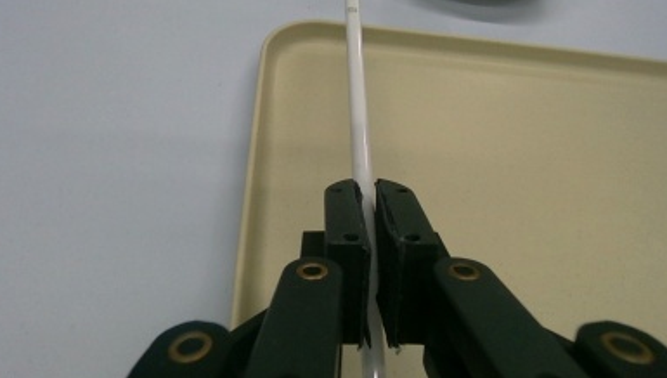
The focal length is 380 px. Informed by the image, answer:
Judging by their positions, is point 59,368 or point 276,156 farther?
point 276,156

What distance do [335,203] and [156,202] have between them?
0.316 feet

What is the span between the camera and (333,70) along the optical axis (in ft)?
0.72

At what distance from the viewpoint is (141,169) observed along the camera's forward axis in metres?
0.16

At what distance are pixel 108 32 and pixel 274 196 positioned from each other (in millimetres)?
150

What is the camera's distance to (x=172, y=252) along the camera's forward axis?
14.4cm

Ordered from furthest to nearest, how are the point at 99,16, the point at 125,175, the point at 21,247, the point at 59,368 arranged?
the point at 99,16, the point at 125,175, the point at 21,247, the point at 59,368

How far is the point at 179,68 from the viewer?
0.673 ft

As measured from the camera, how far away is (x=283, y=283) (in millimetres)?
68

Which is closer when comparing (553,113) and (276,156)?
(276,156)

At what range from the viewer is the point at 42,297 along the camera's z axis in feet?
0.42

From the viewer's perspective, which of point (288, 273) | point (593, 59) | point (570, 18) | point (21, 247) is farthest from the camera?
point (570, 18)

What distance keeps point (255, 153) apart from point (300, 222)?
0.04 metres

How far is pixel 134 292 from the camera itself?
0.13 m

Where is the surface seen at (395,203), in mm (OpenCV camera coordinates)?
(15, 4, 93)

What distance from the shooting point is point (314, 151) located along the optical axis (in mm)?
182

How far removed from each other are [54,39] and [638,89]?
0.37 metres

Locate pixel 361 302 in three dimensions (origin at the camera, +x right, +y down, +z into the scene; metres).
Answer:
(0.006, 0.024, 0.078)

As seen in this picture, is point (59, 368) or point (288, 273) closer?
point (288, 273)

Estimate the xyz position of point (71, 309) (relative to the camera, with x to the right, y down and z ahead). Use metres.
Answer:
(-0.090, 0.041, 0.127)

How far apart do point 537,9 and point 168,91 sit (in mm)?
297

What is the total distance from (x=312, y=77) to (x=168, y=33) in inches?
3.58

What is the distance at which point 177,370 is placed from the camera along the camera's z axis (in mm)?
52
